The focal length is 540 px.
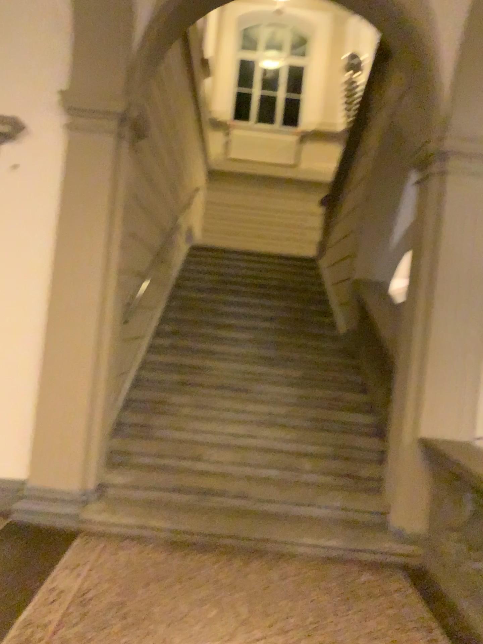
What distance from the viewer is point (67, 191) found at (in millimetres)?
3789

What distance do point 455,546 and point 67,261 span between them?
10.1 ft

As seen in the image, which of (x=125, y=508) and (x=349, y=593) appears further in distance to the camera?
(x=125, y=508)

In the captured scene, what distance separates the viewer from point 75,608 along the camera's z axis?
276 cm

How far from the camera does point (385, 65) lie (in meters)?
4.36

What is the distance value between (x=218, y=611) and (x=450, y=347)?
2.31 m

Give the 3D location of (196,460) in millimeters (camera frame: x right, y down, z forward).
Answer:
(-360, 1179, 4383)

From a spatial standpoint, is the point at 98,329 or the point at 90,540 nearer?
the point at 90,540

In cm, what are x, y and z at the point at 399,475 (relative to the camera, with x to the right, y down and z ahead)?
(114, 115, 386)

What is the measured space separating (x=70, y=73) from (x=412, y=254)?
2.76 m

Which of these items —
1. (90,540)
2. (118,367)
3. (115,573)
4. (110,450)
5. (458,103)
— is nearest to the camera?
(115,573)

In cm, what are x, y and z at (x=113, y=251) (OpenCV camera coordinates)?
(-94, -47, 397)

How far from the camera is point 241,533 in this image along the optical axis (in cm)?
372

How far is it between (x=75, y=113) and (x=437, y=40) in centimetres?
256

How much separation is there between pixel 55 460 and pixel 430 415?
2.65 m

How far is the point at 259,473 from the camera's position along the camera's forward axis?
14.0 ft

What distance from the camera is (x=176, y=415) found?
16.2ft

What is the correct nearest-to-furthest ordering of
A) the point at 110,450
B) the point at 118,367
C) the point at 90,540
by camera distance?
the point at 90,540 → the point at 110,450 → the point at 118,367

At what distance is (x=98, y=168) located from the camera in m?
3.82

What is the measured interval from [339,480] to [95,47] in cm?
365

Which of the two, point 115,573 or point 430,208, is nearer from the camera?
point 115,573

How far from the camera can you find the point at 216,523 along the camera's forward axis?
377 cm

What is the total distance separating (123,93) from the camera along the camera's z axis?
3.81 metres
